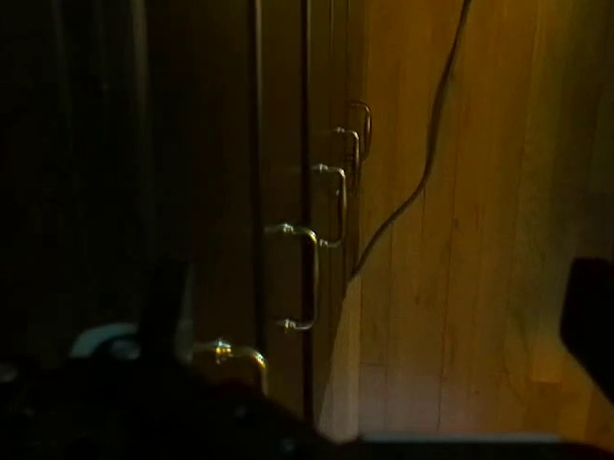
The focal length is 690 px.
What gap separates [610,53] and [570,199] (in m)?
0.292

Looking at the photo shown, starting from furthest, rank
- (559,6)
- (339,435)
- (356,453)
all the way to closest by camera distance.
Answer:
(339,435) > (559,6) > (356,453)

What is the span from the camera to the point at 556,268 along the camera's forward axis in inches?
59.07

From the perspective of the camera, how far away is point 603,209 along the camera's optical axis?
1445 mm

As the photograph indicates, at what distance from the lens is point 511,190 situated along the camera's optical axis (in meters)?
1.463

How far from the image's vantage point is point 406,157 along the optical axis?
58.08 inches

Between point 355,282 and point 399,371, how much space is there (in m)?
0.241

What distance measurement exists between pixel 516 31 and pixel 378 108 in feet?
0.979

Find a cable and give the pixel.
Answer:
(441, 99)

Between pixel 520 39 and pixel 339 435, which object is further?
pixel 339 435

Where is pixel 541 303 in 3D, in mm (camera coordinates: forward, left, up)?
(1531, -494, -156)

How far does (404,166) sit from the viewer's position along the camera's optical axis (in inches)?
58.29

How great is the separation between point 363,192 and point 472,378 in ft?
1.639

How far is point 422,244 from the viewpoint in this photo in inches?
60.31

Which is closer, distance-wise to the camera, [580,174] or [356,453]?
[356,453]

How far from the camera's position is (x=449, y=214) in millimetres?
1500

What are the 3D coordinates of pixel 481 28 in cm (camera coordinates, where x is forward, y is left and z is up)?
(137.2, -33.6, 39.3)

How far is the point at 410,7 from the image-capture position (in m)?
1.378
